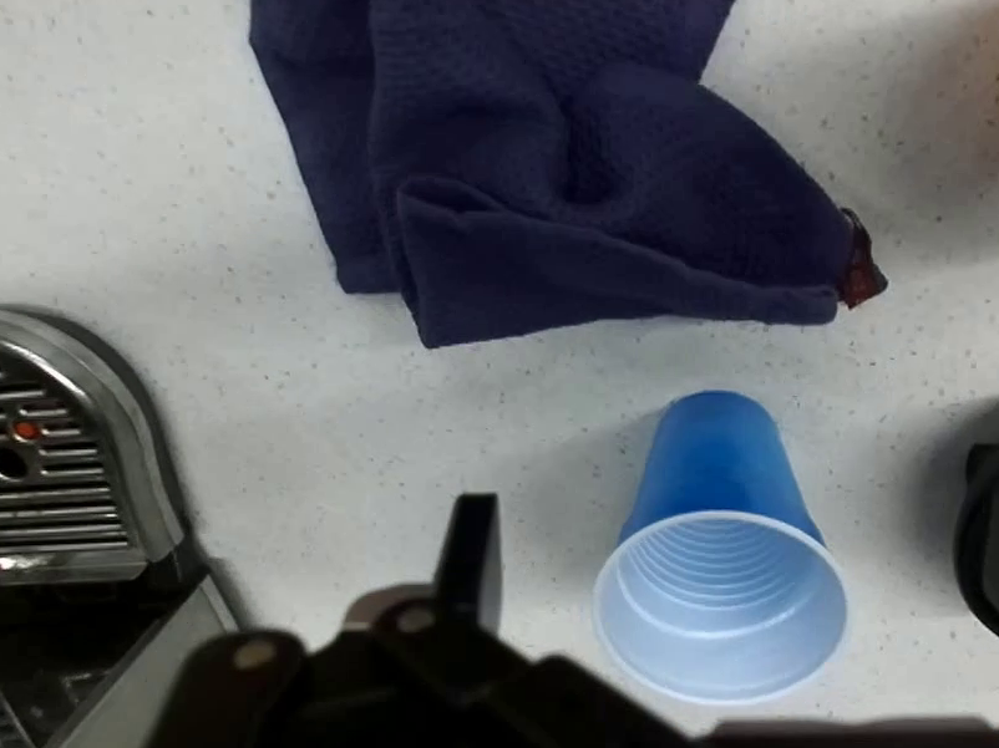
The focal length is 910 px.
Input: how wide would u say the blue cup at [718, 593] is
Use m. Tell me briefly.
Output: Width-wise, the blue cup at [718, 593] comes in at 0.083 m.
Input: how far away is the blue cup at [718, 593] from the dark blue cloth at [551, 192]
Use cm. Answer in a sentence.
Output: In the real scene, the dark blue cloth at [551, 192] and the blue cup at [718, 593] are separated by 16.7 cm, point to point.
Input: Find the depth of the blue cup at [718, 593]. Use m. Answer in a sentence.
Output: From where the picture was taken, the blue cup at [718, 593] is about 0.360 m away.
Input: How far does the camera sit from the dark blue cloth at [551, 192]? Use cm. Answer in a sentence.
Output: The dark blue cloth at [551, 192] has a depth from the camera of 33.4 cm.
